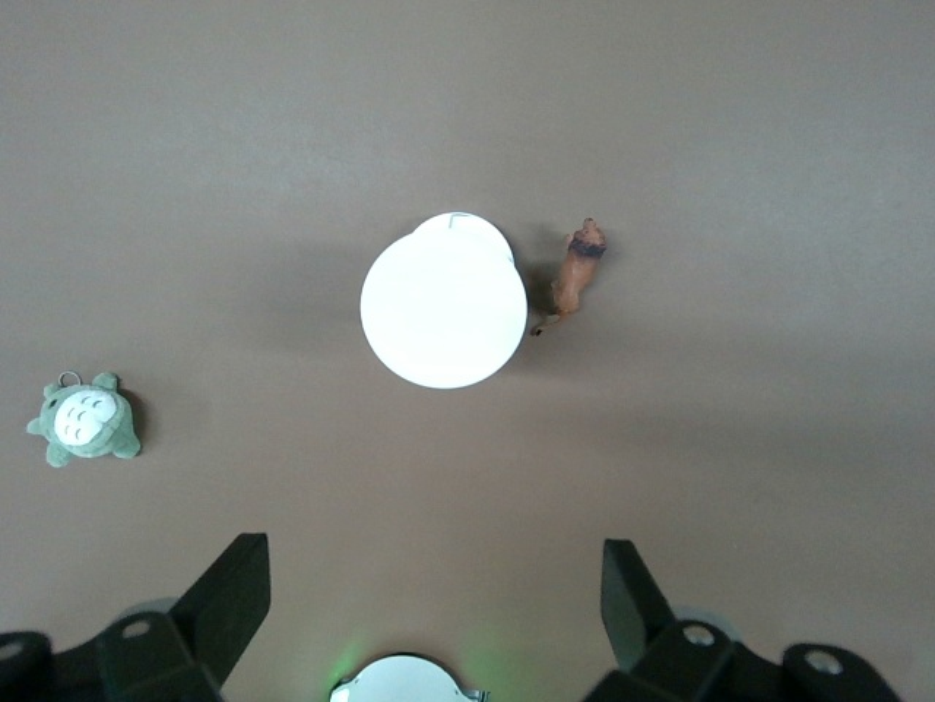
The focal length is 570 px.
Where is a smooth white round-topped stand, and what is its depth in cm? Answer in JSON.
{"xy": [443, 296], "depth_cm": 38.8}
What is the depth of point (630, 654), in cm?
12.0
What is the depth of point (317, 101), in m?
0.577
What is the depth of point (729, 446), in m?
0.642
